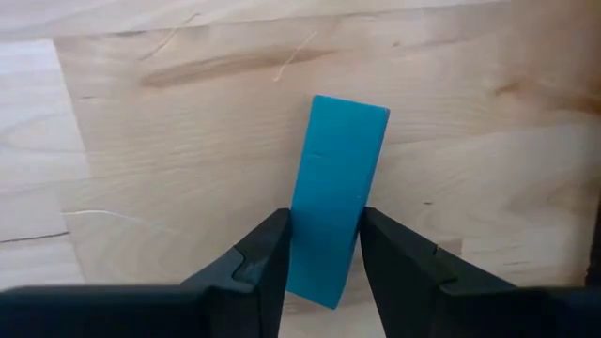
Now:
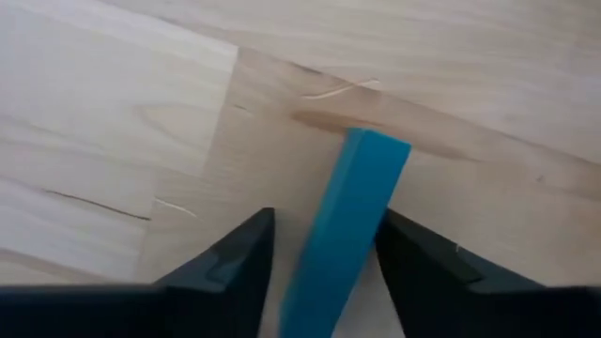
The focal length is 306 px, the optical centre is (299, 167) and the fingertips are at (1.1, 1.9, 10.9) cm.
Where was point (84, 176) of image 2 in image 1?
out of view
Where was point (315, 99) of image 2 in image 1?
[153, 59]
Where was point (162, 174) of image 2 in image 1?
[57, 188]
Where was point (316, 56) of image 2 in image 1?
[131, 16]
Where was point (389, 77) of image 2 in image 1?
[210, 6]
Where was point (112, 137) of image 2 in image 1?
out of view
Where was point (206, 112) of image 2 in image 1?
[60, 115]
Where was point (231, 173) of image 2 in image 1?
[117, 160]
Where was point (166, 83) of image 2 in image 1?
[6, 104]
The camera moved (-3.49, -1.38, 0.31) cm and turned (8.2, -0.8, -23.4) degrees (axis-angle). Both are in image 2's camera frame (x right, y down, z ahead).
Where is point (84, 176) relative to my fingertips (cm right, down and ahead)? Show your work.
In image 1: out of view, so can't triangulate
Depth by eye ~ 10.2 cm
Right of the camera = (x - centre x) * depth / focal length = (84 - 299) * 10.2 / 306 = -7.2 cm
Down from the camera = (y - centre y) * depth / focal length = (176 - 167) * 10.2 / 306 = 0.3 cm
From the fingertips = (right, down, depth) - fingertips = (-7.2, 0.3, 10.2) - (1.1, 1.9, 10.9) = (-8.3, -1.6, -0.7) cm
Between the fingers? no
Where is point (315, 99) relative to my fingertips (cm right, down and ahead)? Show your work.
In image 1: (153, 59)
Lens distortion: small
Without the rotation = (153, 59) rotated by (-8.2, 0.8, 23.4) degrees = (208, 61)
Parallax in x = 208 - 315 = -107 px
Pixels from centre = 208 - 299 = -91 px
Depth = (focal length * move right - pixels from centre * move ahead) / parallax = (306 * (-3.49) - (-91) * 0.31) / (-107) = (-1067.94 - (-28.21)) / (-107) = -1039.73 / (-107) = 9.7 cm
Right of the camera = (x - centre x) * depth / focal length = (315 - 299) * 9.7 / 306 = 0.5 cm
Down from the camera = (y - centre y) * depth / focal length = (99 - 167) * 9.7 / 306 = -2.2 cm
From the fingertips = (right, down, depth) - fingertips = (0.5, -2.2, 9.7) - (1.1, 1.9, 10.9) = (-0.6, -4.1, -1.2) cm
Between the fingers? no
